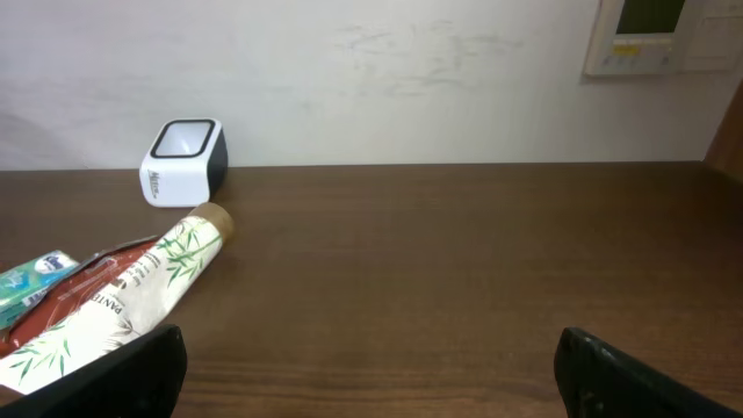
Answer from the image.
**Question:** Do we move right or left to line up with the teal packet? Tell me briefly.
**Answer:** Pretty sure it's left.

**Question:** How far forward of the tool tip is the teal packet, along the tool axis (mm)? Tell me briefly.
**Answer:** Roughly 203 mm.

